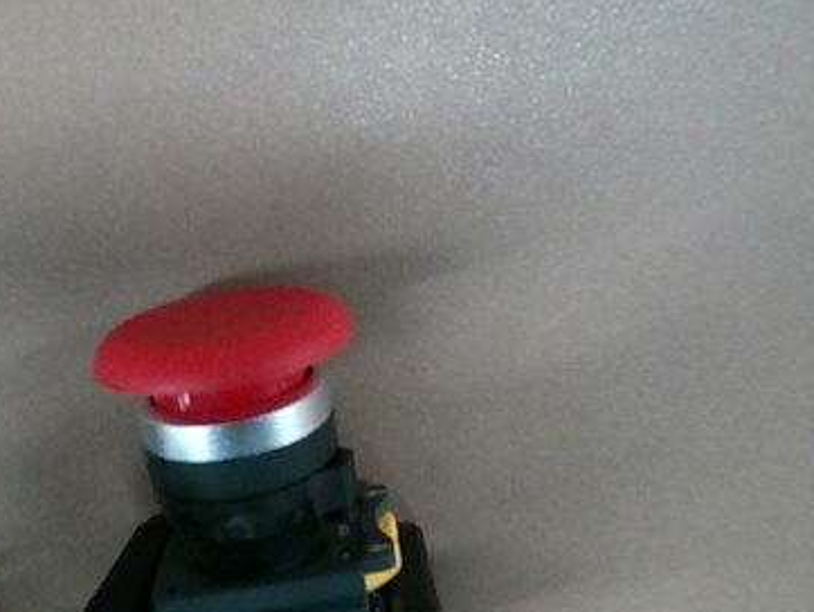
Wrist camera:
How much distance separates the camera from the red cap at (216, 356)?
Around 127 millimeters.

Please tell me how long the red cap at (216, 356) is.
Around 36 millimeters.

